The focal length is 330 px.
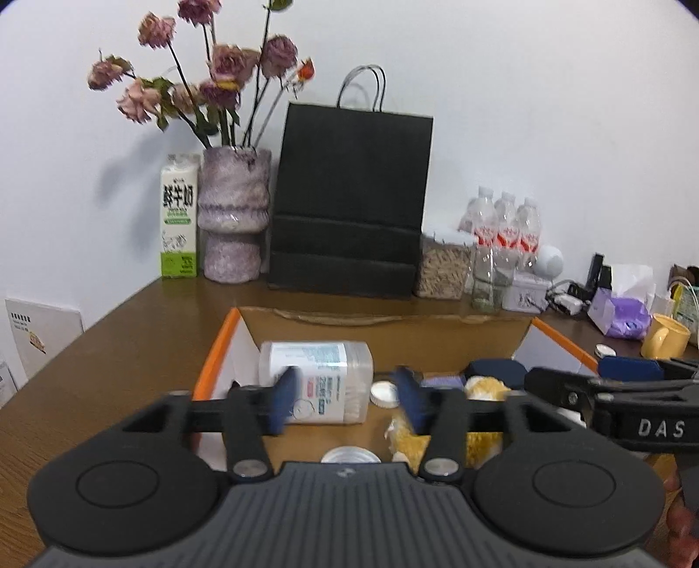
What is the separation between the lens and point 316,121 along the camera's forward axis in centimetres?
49.7

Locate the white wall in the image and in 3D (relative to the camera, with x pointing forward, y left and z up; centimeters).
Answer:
[524,109], at (58.3, -40.9, 42.1)

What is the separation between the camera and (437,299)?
1.985 ft

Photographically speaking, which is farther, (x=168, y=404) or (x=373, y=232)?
(x=373, y=232)

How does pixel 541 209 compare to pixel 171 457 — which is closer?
pixel 171 457

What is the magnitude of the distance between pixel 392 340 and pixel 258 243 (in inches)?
14.23

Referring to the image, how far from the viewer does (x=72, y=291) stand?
2.172 ft

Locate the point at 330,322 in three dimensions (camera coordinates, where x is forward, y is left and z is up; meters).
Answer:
(0.305, 0.015, -0.027)

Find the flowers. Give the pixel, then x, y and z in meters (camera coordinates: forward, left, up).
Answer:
(205, 88), at (0.371, 0.204, 0.295)

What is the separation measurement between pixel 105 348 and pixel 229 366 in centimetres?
21.9

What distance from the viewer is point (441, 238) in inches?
21.93

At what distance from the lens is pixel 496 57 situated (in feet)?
1.777

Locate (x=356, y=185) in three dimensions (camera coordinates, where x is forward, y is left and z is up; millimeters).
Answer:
(529, -16, 180)

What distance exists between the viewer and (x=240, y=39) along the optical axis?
511 millimetres

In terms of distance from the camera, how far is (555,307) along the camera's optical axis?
62.4 cm

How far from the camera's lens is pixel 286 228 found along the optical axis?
544 mm

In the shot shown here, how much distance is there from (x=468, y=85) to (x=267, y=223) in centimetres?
51.8

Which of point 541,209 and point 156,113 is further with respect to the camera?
point 541,209

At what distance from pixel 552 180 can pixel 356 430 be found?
0.732 metres
